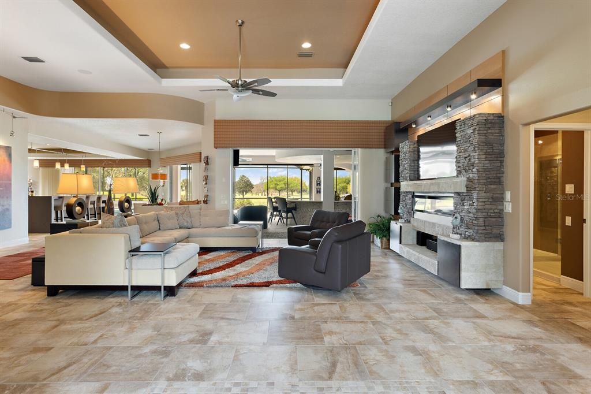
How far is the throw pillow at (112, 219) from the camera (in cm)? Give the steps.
Edge pixels: (100, 224), (128, 224)
Real span ≈ 34.9 cm
Apparent span = 128 - 100 = 28 px
Focal length ≈ 340 px
Depth = focal length * real span / apparent span = 340 * 34.9 / 28 = 423.8 cm
